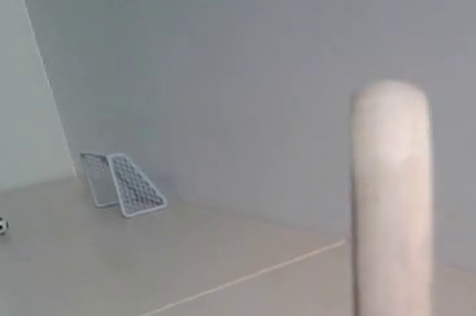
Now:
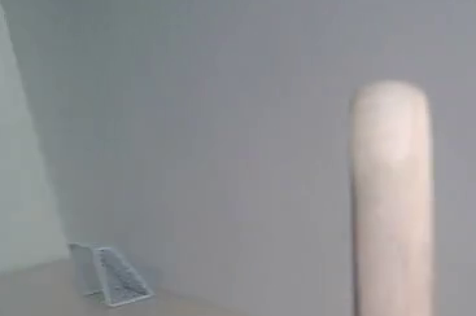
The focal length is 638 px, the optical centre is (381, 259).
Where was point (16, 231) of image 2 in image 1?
[18, 147]
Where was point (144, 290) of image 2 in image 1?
[159, 200]
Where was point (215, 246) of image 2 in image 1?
[233, 149]
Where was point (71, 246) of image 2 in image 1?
[81, 158]
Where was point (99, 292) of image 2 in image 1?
[112, 203]
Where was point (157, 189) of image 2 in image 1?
[167, 92]
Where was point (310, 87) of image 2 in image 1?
out of view
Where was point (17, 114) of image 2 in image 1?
[11, 23]
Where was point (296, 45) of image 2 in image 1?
out of view
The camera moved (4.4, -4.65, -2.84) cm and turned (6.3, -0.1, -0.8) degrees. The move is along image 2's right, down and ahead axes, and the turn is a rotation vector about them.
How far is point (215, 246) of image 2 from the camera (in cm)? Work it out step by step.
Same point in image 1: (233, 149)
Lens distortion: small
Corrected for the turn = (233, 149) rotated by (-6.3, 0.1, 0.8) degrees = (237, 218)
Parallax in y = 218 - 246 = -28 px
Pixels from centre = 218 - 259 = -41 px
Depth = (focal length * move down - pixels from centre * move ahead) / parallax = (638 * (-4.65) - (-41) * (-2.84)) / (-28) = (-2966.7 - 116.44) / (-28) = -3083.14 / (-28) = 110.1 cm
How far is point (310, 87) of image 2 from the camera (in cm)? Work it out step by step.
Same point in image 1: out of view, so can't triangulate
Depth by eye: about 77.4 cm
